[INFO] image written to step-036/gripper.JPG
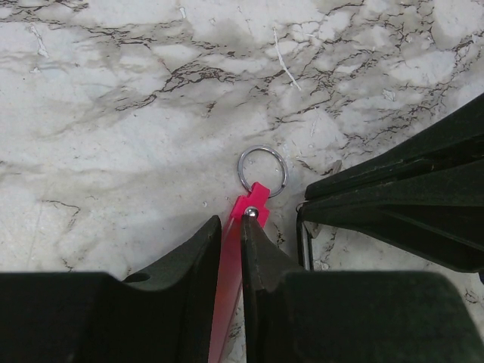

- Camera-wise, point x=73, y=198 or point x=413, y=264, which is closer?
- Point x=73, y=198
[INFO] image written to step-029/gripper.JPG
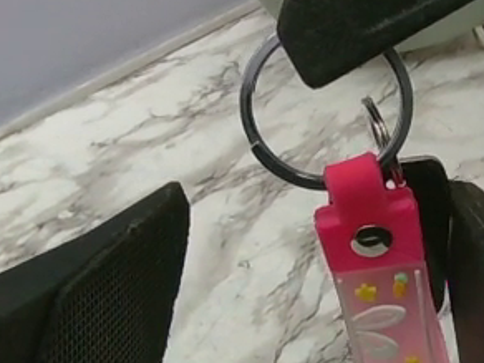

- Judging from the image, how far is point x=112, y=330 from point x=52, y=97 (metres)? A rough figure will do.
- ~0.57 metres
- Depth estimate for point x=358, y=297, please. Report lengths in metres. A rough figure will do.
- ~0.12 metres
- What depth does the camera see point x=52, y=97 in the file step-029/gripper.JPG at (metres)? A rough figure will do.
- ~0.64 metres
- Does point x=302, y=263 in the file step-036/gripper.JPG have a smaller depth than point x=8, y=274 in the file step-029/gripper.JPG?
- No
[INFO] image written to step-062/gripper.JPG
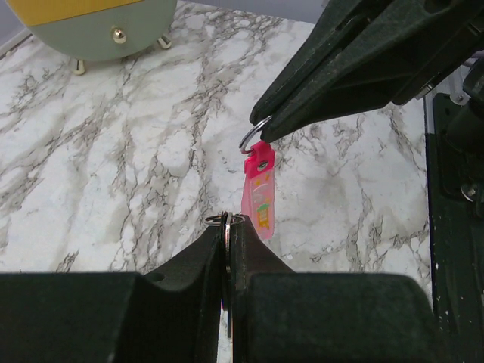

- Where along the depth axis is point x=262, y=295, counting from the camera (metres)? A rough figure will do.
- ~0.03 metres
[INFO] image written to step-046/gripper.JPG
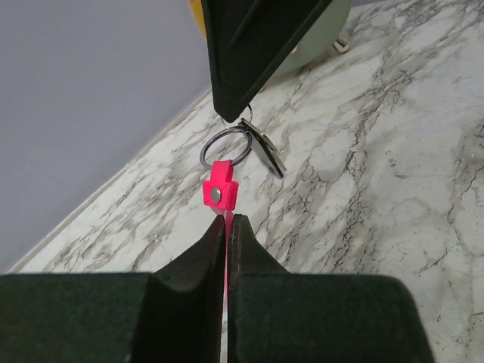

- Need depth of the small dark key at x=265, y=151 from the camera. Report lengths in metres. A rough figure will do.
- ~0.17 metres
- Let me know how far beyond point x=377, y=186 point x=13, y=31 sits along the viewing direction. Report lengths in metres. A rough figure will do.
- ~0.17 metres
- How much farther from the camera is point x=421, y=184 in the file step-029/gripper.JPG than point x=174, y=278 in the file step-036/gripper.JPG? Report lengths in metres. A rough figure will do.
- 0.05 metres
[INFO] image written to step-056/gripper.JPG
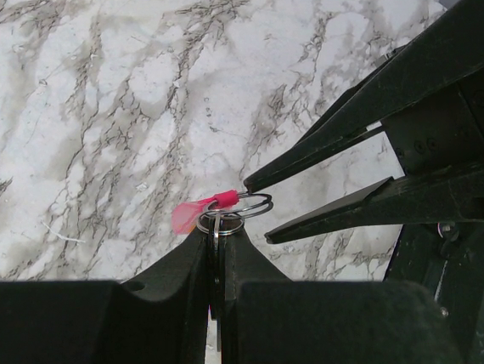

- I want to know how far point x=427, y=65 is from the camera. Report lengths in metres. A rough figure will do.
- ~0.10 metres
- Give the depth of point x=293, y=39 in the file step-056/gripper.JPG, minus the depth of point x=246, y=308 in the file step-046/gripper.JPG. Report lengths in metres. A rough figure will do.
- 0.39 metres
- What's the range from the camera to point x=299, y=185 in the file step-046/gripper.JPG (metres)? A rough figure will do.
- ~0.33 metres
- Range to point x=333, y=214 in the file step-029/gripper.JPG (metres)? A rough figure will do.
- ~0.12 metres
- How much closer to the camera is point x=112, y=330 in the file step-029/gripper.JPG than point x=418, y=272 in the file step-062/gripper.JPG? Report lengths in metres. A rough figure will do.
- 0.22 metres
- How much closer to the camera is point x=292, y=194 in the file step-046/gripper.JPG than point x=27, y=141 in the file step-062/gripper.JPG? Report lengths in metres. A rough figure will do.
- 0.09 metres
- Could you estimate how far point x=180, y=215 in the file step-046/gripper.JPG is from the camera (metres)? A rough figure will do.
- ~0.39 metres
